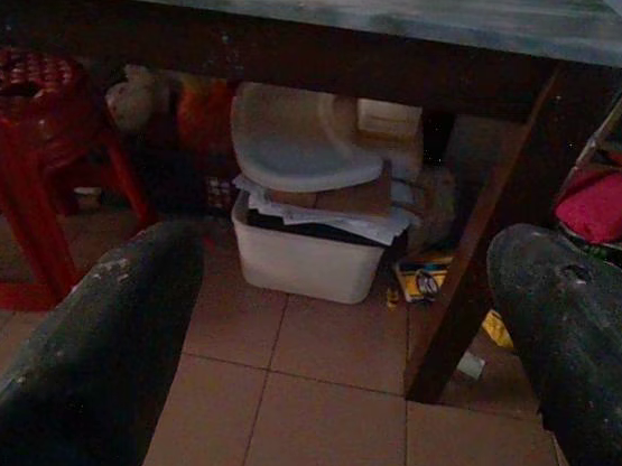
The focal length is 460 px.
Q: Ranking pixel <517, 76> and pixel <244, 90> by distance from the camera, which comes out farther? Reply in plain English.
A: Measured from the camera, the farther of pixel <517, 76> and pixel <244, 90> is pixel <244, 90>.
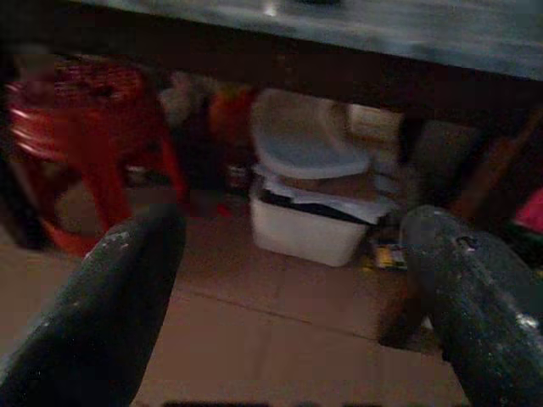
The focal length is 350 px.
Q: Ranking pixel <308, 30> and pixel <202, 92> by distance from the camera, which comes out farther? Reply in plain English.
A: Measured from the camera, the farther of pixel <308, 30> and pixel <202, 92> is pixel <202, 92>.
